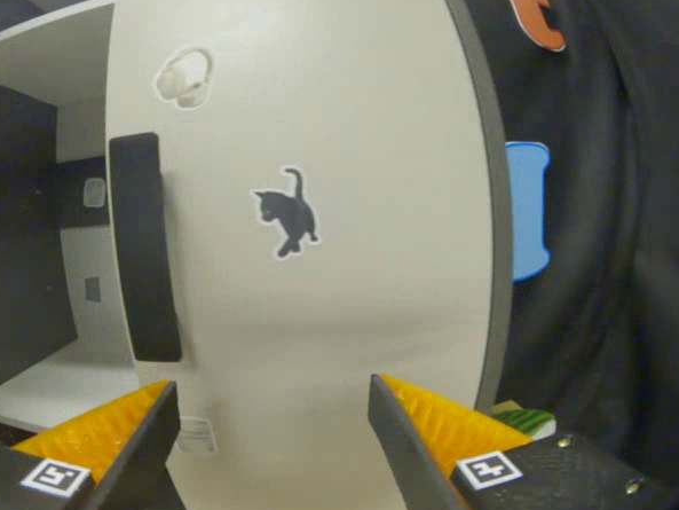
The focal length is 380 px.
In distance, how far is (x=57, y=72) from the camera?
0.962ft

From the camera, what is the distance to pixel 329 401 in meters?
0.235

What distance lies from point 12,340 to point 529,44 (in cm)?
104.1

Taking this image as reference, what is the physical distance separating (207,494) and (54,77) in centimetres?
55.7

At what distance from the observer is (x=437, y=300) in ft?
0.771

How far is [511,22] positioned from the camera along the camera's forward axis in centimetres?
55.9

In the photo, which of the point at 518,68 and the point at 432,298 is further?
the point at 518,68

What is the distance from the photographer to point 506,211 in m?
0.234

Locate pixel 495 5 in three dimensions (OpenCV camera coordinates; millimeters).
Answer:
(370, -574, 549)

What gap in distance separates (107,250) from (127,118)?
0.354 metres

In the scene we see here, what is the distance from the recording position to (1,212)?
0.285 meters

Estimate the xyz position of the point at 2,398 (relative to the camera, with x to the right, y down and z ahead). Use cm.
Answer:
(-33.4, 18.4, 22.9)

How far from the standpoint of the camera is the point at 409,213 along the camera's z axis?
224mm

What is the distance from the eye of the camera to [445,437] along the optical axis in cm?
10.2

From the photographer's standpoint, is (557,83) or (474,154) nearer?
(474,154)

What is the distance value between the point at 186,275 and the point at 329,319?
9.4cm

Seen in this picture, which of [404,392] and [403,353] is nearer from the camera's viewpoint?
[404,392]

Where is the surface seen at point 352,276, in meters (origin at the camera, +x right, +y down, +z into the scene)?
(0.008, 0.015, 0.224)

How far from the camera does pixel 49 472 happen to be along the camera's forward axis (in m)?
0.053

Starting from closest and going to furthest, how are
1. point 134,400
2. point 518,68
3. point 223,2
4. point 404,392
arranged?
point 134,400, point 404,392, point 223,2, point 518,68

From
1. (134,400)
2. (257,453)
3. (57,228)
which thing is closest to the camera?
(134,400)

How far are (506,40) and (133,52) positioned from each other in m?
0.702

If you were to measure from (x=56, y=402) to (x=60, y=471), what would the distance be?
314 millimetres
